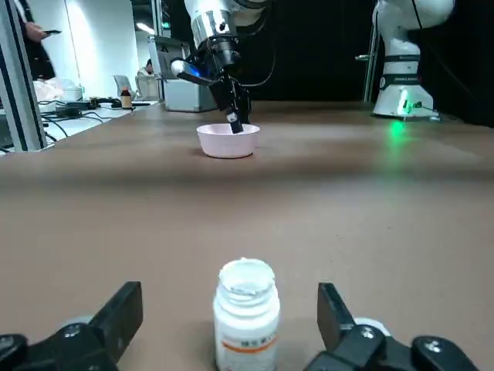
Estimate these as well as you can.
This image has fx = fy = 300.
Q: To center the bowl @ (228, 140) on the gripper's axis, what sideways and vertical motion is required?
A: Left by 1.3 inches / up by 3.5 inches
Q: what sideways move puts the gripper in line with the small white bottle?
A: Right by 0.3 inches
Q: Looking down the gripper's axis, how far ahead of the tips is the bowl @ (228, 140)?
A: 15.0 inches
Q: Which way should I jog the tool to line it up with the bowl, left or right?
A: Left
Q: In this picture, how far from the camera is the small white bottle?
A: 5.5 inches
